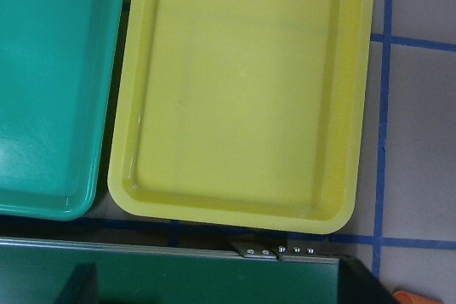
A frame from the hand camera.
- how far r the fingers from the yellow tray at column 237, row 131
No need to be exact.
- About 291 mm.
